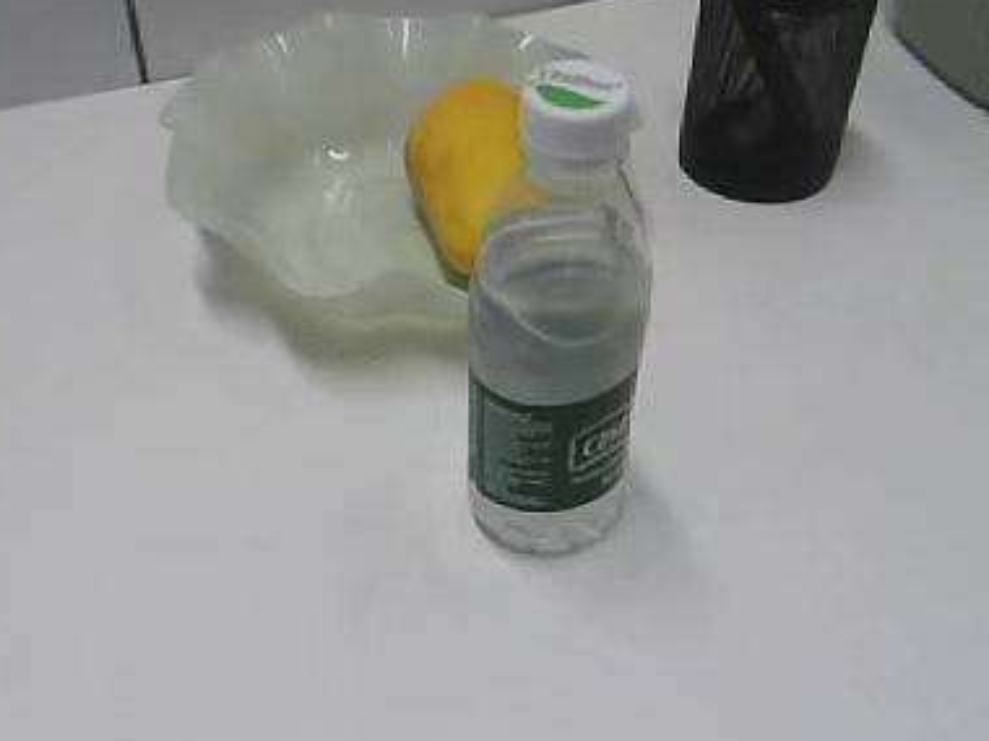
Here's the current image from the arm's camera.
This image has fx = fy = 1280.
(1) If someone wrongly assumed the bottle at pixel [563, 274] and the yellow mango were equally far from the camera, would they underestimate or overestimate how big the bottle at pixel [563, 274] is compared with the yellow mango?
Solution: Overestimate.
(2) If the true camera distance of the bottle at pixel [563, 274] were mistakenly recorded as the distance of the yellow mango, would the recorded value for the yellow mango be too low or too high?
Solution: Too low.
